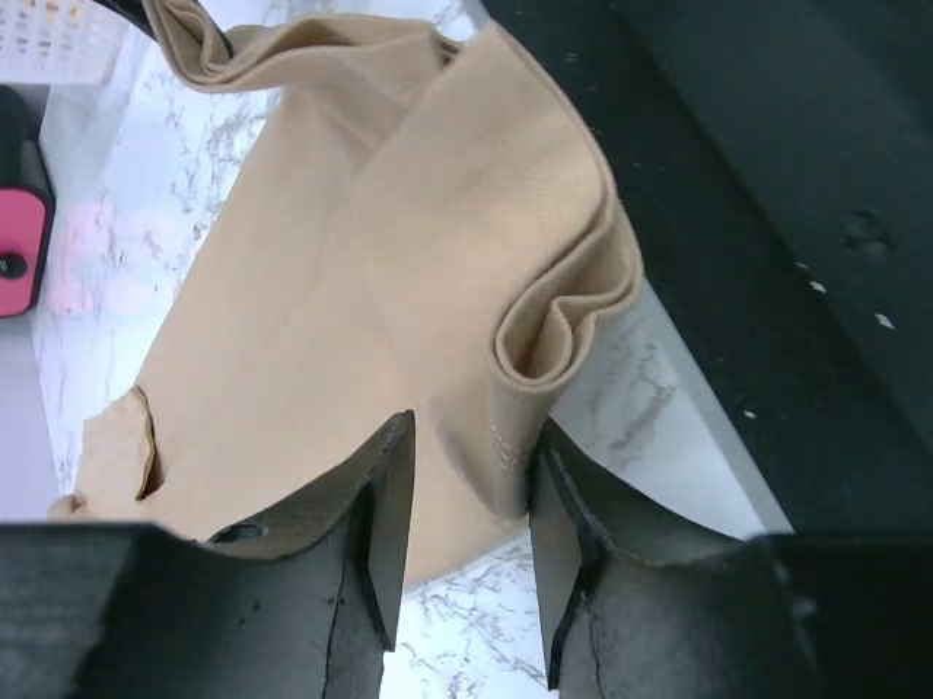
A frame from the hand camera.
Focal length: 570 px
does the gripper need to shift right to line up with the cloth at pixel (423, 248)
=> No
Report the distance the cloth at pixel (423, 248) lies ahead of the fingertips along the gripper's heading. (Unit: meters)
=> Something like 0.054 meters.
